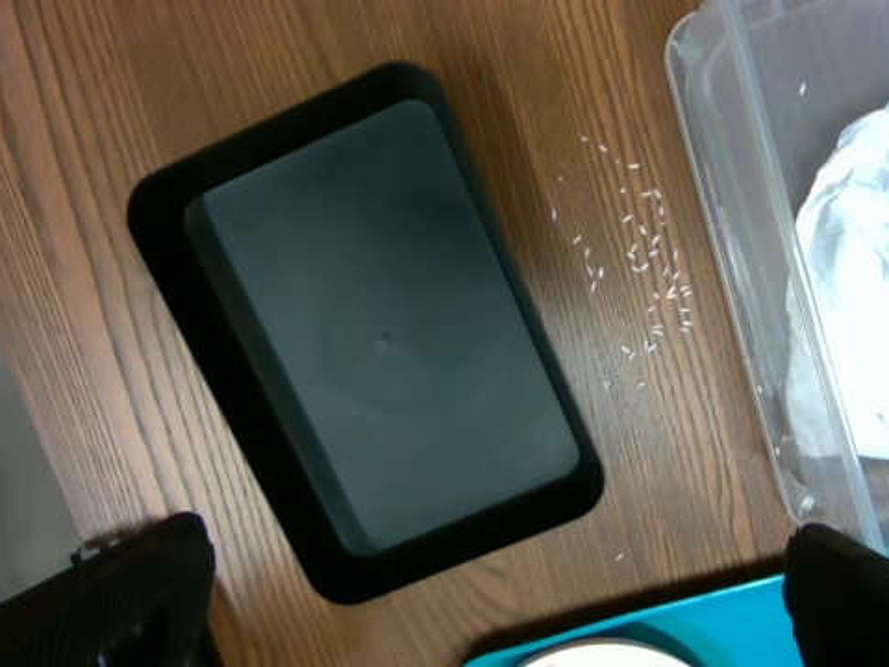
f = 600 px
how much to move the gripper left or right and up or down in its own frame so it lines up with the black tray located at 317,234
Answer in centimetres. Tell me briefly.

Shift 11.2 cm left and 3.3 cm down.

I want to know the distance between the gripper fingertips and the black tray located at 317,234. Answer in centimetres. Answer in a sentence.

The black tray located at 317,234 lies roughly 30.6 cm from the fingertips.

